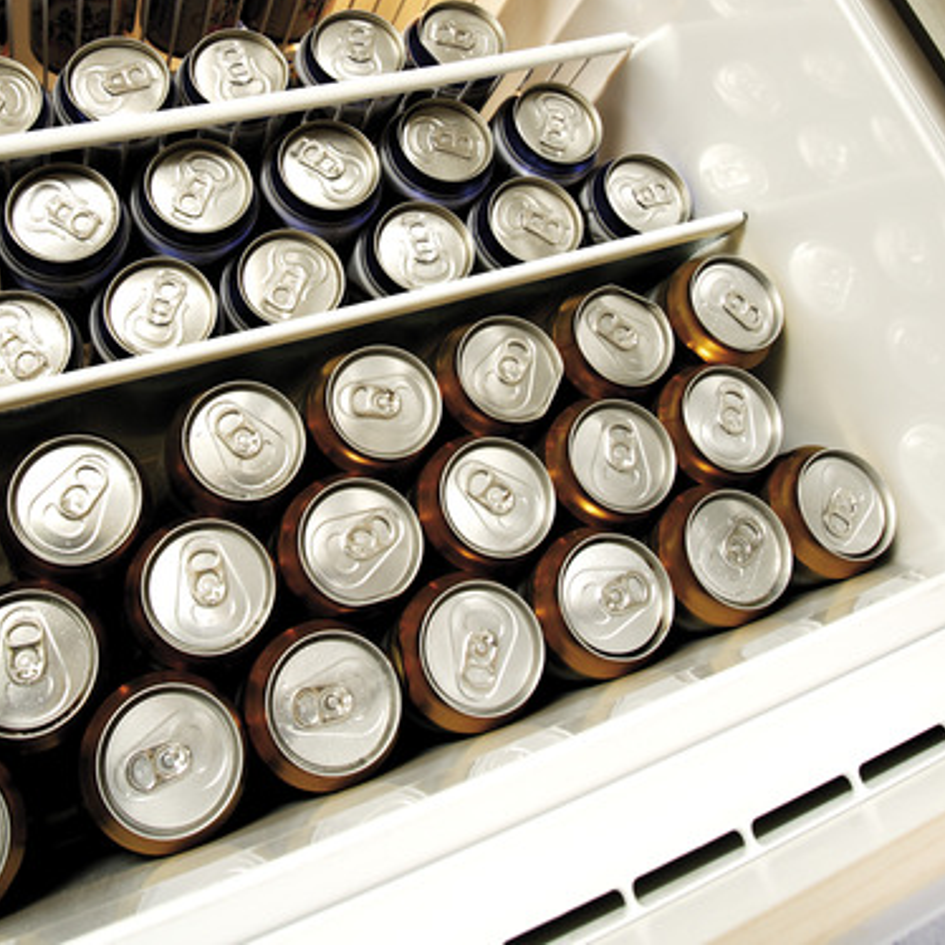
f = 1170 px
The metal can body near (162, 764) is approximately 6.5 centimetres in width.
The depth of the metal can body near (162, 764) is 41.1 centimetres.
